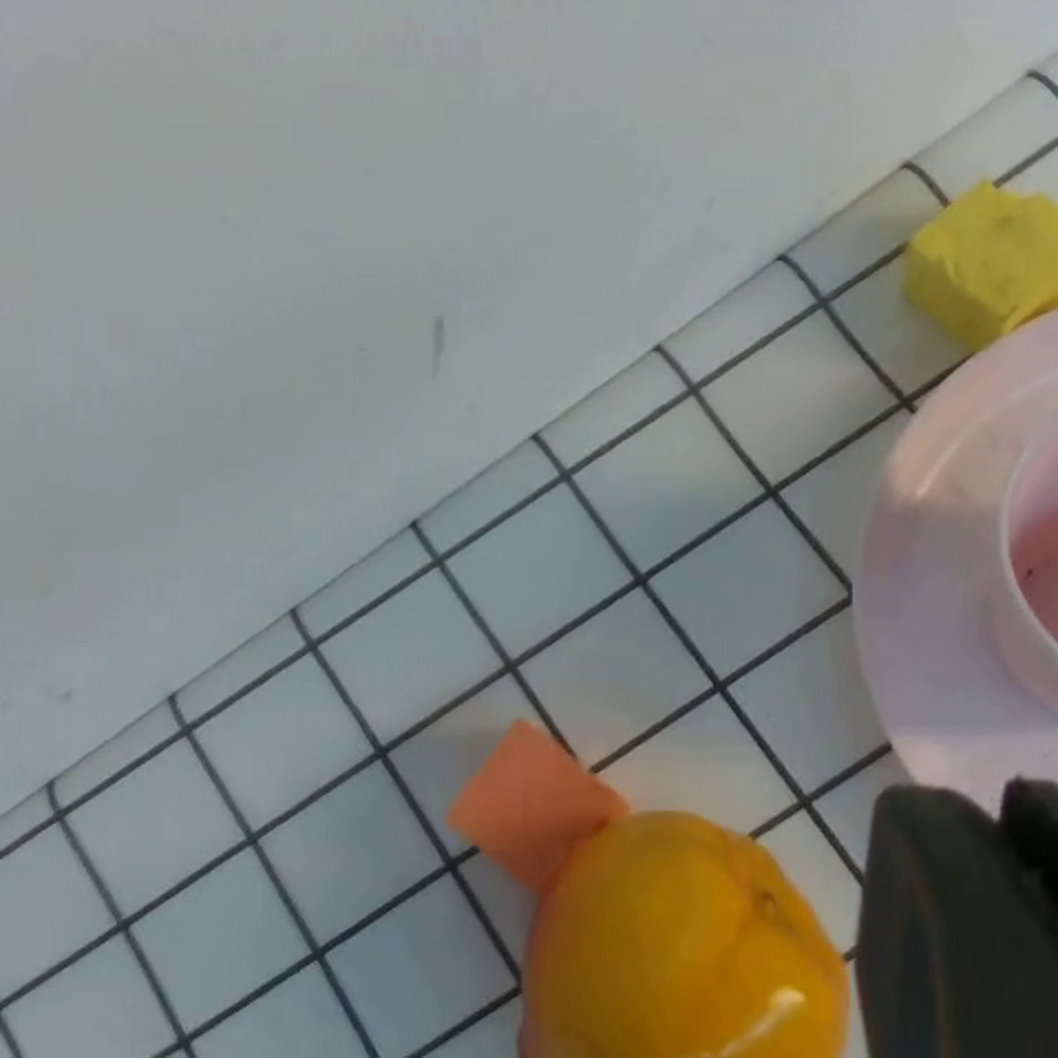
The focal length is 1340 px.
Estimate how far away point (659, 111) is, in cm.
33.3
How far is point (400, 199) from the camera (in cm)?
30.0
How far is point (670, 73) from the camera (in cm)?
32.4
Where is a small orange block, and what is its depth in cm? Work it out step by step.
Location: (533, 800)
Edge pixels: (492, 859), (577, 760)
Apparent span = √((577 - 492)² + (859 - 760)²) = 130 px
Actual span ≈ 3.8 cm
Distance from the camera = focal length · actual span / apparent span = 1340 · 3.8 / 130 = 39.2 cm
